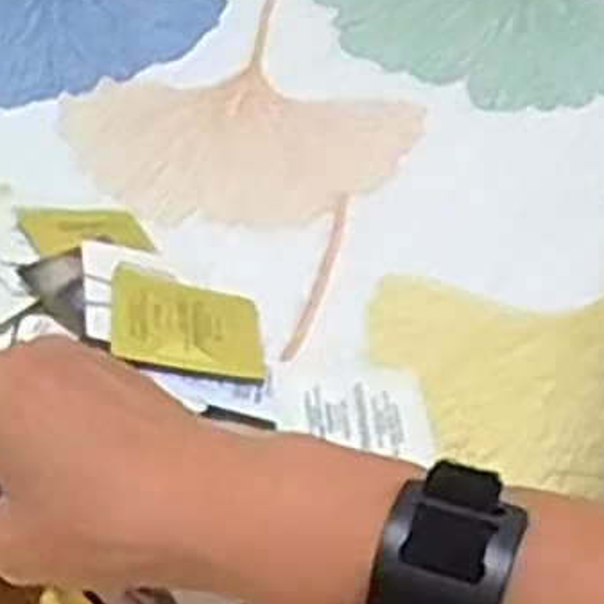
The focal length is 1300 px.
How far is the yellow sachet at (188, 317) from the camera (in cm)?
55.5
